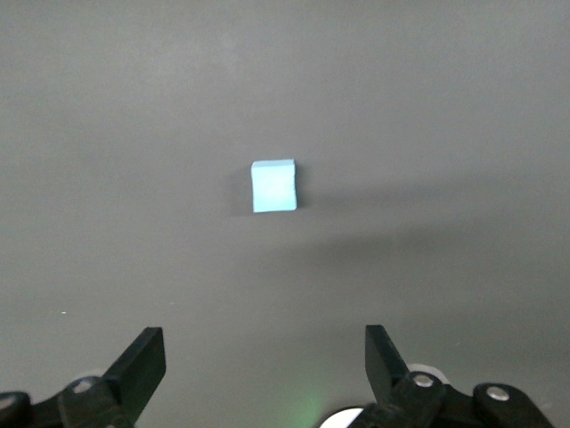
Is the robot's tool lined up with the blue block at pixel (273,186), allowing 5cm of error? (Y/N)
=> N.
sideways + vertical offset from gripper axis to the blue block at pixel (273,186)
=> It's 0.009m to the left and 0.077m up.
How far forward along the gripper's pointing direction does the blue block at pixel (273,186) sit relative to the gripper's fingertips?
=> The blue block at pixel (273,186) is 0.305m ahead.
